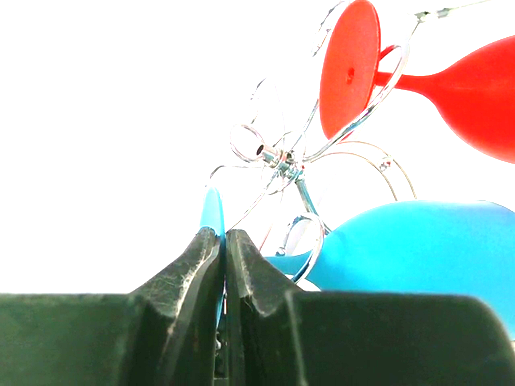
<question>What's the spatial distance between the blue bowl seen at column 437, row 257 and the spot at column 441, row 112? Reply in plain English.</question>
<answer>Roughly 9.8 cm.</answer>
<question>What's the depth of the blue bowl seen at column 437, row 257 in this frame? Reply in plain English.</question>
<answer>Roughly 15.9 cm from the viewpoint.</answer>
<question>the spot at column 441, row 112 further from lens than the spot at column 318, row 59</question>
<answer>no</answer>
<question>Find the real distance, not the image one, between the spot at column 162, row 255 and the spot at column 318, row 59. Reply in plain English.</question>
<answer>Looks like 52.9 cm.</answer>
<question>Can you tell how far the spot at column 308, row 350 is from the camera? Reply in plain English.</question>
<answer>The spot at column 308, row 350 sits about 3.3 cm away.</answer>
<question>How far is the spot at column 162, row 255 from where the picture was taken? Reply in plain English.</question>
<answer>74.5 cm, roughly.</answer>
